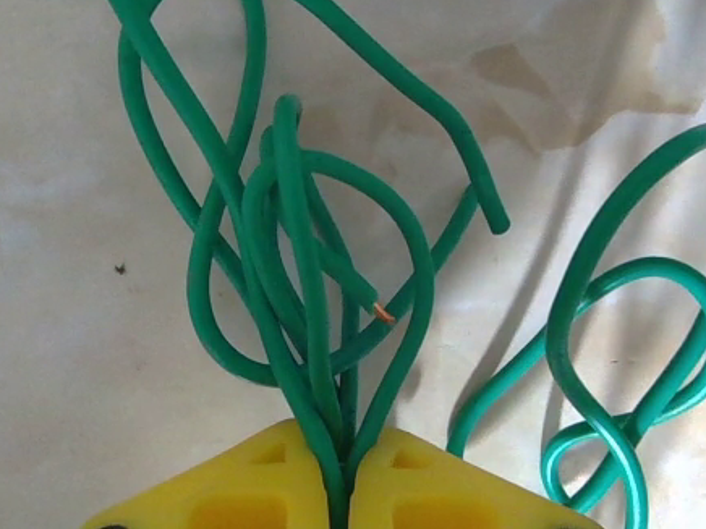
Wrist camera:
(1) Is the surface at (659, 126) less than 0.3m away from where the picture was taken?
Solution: Yes
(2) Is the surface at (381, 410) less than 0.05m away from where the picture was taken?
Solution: No
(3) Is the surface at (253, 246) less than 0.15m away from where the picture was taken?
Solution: Yes
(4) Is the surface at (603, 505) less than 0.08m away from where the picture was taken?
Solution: No
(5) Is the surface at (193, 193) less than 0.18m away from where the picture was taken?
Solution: Yes
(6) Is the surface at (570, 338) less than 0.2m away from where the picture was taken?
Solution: Yes
